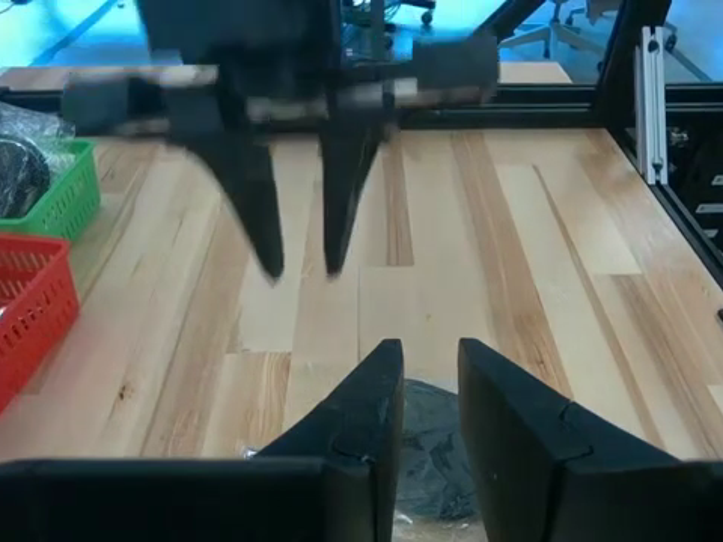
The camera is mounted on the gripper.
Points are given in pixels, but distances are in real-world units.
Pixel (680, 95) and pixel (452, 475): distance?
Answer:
51.4 centimeters
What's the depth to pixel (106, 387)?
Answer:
31.3 centimeters
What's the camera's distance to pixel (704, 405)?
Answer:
28.0 centimeters
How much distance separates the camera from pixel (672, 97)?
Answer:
52.5 centimeters
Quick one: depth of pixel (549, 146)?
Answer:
50.0 centimeters
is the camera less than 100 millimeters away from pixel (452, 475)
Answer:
Nope
